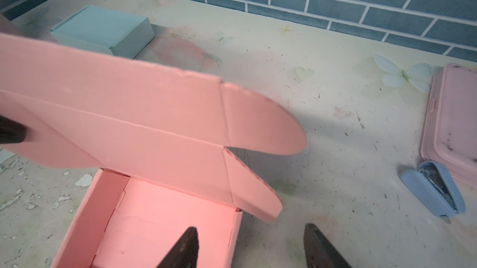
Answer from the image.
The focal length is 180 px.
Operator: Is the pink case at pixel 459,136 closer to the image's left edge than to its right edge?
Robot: no
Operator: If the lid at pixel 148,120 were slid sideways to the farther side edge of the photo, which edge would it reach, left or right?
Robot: right
